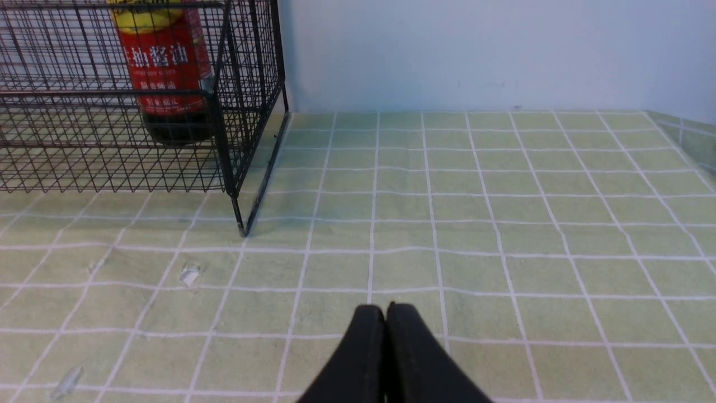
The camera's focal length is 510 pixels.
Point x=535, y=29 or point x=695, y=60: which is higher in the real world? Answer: Point x=535, y=29.
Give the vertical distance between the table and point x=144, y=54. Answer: 4.7 inches.
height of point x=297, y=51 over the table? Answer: 2.7 inches.
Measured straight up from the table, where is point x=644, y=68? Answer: 1.8 inches.
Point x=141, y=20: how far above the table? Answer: 5.7 inches.
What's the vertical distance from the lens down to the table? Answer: 9.6 inches.
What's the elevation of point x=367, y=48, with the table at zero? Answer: 2.8 inches.
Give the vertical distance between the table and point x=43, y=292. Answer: 0.0 inches.
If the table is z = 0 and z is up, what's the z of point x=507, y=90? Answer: 0.9 inches.
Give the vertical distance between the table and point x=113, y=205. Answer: 0.0 inches.
